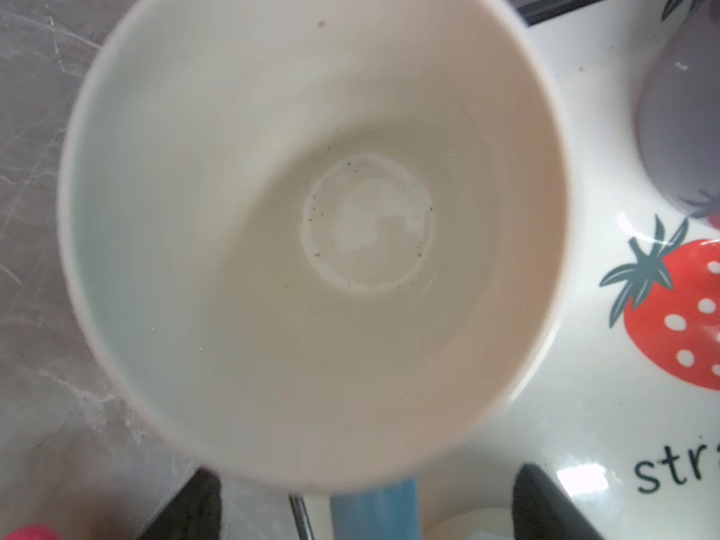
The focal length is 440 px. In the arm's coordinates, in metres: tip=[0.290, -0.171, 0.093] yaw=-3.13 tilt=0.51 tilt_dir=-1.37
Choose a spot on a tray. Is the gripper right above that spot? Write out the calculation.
Tray: at (594, 420)
Spot straight below the gripper: (385, 386)
Error right in the image: about 0.077 m
Error up in the image: about -0.010 m
Image right, in the arm's axes = (cos(yaw), sin(yaw)) = (cos(-3.13), sin(-3.13)) = (-1.000, -0.012)
Image up, in the arm's axes = (-sin(yaw), cos(yaw)) = (0.012, -1.000)
Move = error right * image right + error up * image up = 0.077 * (-1.000, -0.012) + (-0.010) * (0.012, -1.000) = (-0.077, 0.009) m
Target = tip + move = (0.290, -0.171) + (-0.077, 0.009) = (0.213, -0.162) m
Length of the move = sqrt((-0.077)^2 + 0.009^2) = 0.078 m
Lined up (within 0.02 m)? 0.078 >= 0.02, so no
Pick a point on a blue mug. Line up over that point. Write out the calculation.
Blue mug: at (312, 207)
Spot straight below the gripper: (385, 386)
Error right in the image: about -0.027 m
Error up in the image: about 0.064 m
Image right, in the arm's axes = (cos(yaw), sin(yaw)) = (cos(-3.13), sin(-3.13)) = (-1.000, -0.012)
Image up, in the arm's axes = (-sin(yaw), cos(yaw)) = (0.012, -1.000)
Move = error right * image right + error up * image up = -0.027 * (-1.000, -0.012) + 0.064 * (0.012, -1.000) = (0.028, -0.064) m
Target = tip + move = (0.290, -0.171) + (0.028, -0.064) = (0.318, -0.235) m
Length of the move = sqrt(0.028^2 + (-0.064)^2) = 0.070 m
Lined up to begin with (within 0.02 m)? 0.070 >= 0.02, so no
